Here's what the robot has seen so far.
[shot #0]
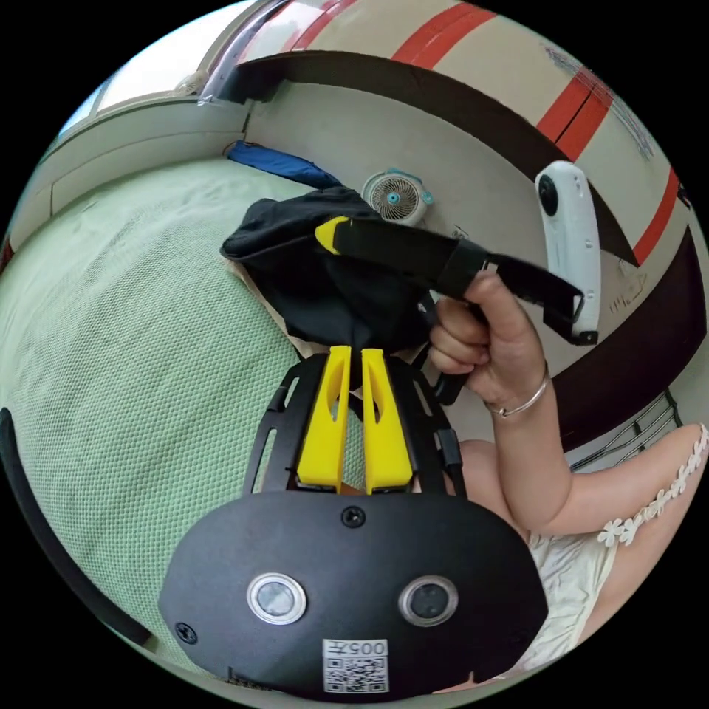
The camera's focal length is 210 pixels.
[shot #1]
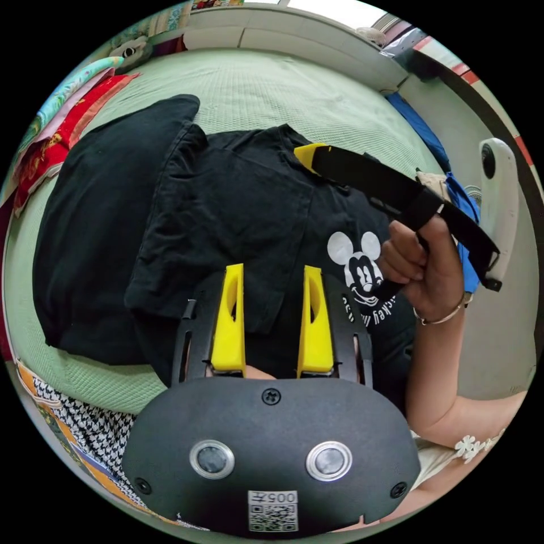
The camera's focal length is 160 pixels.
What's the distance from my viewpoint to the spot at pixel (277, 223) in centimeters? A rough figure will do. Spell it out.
Twenty-five centimetres
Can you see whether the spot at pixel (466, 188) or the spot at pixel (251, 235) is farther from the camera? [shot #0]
The spot at pixel (466, 188)
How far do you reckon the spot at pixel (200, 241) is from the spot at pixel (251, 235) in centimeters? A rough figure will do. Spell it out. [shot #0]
Twenty-six centimetres
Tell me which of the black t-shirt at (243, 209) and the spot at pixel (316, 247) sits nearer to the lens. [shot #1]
The black t-shirt at (243, 209)
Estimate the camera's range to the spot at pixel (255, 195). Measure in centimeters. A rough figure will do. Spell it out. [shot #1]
Twenty-four centimetres
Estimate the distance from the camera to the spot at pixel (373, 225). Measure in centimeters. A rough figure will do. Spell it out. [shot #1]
Thirty-one centimetres
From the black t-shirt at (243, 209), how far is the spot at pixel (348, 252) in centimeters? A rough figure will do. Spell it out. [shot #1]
Twenty centimetres
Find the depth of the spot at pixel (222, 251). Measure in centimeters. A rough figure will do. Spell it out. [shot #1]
Twenty-one centimetres
